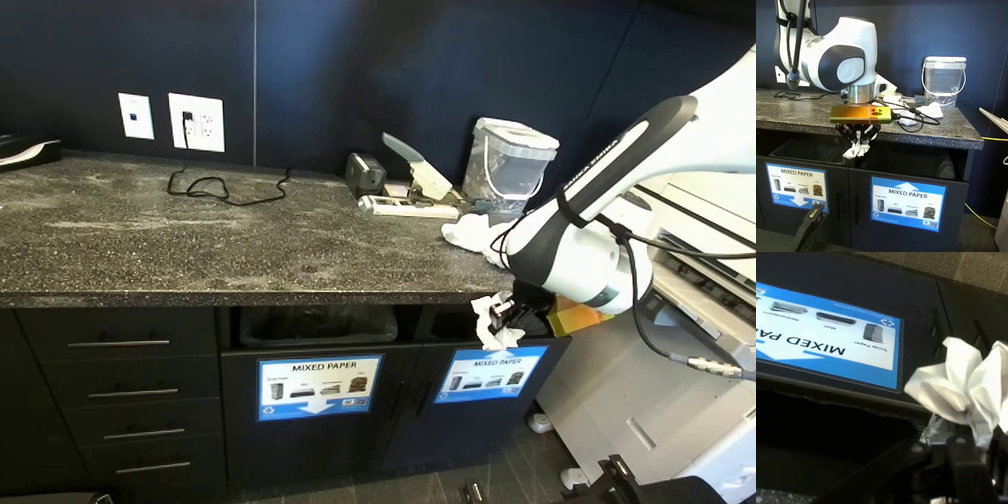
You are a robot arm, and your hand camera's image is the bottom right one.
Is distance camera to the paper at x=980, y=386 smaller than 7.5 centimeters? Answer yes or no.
no
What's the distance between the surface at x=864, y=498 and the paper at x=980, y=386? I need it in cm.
7.1
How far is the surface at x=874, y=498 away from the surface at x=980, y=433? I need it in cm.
6.3
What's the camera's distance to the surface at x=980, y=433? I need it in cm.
13.6
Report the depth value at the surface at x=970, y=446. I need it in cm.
12.0
